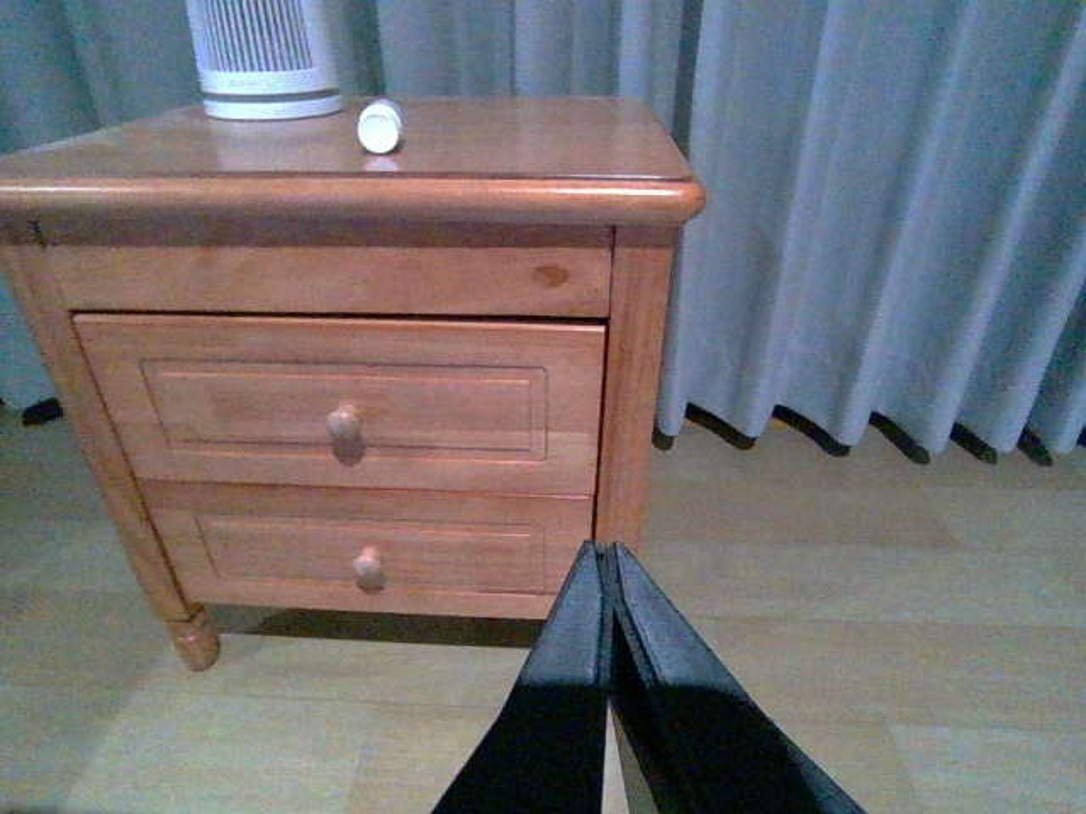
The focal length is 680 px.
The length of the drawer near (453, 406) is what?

14.4 inches

